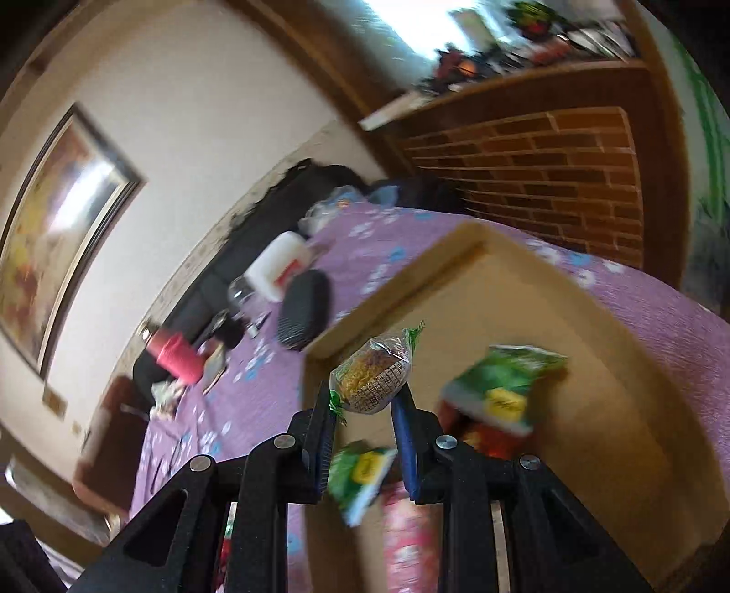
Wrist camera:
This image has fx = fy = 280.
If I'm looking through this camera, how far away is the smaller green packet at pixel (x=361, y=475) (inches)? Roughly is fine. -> 6 inches
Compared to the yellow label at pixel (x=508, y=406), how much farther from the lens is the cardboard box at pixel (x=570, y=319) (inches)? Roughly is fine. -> 1 inch
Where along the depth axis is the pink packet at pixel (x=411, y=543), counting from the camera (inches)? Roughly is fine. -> 4 inches
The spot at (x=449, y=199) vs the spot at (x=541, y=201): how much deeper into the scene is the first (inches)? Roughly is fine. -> 14 inches
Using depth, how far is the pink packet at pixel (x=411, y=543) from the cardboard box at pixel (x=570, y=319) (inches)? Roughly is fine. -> 6 inches
